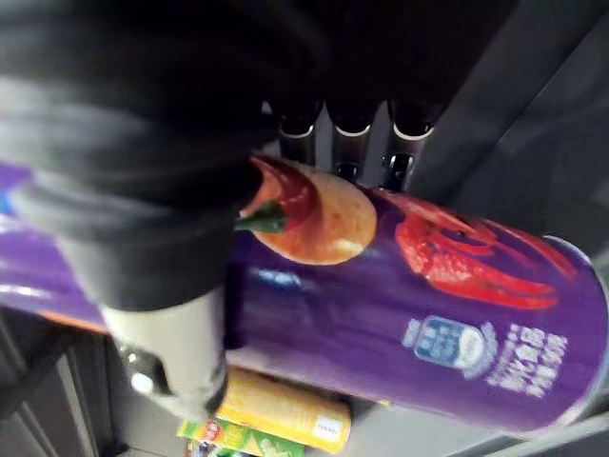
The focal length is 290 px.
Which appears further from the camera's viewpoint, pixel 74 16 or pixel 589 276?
pixel 589 276

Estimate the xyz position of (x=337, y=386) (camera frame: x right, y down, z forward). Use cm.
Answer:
(1.3, 4.6, 9.1)

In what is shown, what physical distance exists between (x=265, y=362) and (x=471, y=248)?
74 millimetres

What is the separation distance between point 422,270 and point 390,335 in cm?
2.1

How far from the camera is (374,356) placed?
85 mm

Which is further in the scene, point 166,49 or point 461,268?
point 461,268

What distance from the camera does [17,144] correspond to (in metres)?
0.043

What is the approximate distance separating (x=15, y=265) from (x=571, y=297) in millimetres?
167

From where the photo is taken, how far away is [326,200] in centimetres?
8.9

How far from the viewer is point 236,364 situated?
94mm

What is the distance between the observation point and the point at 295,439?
0.333 m

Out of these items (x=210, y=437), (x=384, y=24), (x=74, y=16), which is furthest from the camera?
(x=210, y=437)

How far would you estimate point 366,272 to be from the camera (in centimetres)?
8.4

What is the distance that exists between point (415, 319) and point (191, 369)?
0.206 ft

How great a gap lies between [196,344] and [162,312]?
14mm

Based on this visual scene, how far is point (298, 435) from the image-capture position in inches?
12.99

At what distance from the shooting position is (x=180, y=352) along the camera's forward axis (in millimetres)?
70

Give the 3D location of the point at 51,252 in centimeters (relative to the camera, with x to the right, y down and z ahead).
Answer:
(-7.1, 0.4, 8.3)

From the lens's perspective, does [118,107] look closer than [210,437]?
Yes

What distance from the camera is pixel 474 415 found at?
90 mm

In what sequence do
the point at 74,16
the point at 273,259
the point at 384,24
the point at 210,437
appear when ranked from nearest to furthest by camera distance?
1. the point at 74,16
2. the point at 384,24
3. the point at 273,259
4. the point at 210,437

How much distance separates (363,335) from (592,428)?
0.452ft

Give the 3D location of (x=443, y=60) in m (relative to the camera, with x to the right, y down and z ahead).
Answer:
(0.031, -0.038, 0.062)
